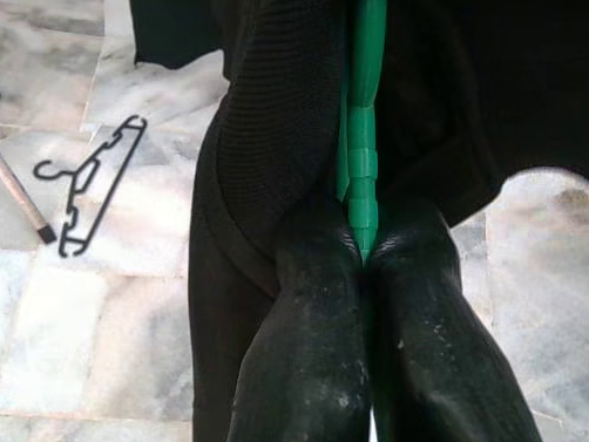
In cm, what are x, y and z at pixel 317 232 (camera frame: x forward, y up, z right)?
(8.3, -0.2, 0.4)

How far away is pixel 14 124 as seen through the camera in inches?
41.20

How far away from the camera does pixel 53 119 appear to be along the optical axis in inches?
41.62

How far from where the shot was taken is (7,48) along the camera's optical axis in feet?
3.89

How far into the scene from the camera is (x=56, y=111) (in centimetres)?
106.9

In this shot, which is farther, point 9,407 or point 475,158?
point 9,407

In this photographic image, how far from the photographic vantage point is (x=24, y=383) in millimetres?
767

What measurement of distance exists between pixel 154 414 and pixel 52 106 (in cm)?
73.0

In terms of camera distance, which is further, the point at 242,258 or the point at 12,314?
the point at 12,314

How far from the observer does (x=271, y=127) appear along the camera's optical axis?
0.09 metres

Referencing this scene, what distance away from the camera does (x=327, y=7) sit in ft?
0.25

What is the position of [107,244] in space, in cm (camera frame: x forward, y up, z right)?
(89.1, -4.4, -34.6)

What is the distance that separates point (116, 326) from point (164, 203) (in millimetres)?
254

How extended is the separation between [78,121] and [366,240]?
1.11 metres

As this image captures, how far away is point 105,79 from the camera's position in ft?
3.72

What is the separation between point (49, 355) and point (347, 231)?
843 millimetres

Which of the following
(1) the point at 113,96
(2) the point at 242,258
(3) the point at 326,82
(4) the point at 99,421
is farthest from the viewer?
(1) the point at 113,96

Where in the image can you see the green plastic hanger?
(360, 163)
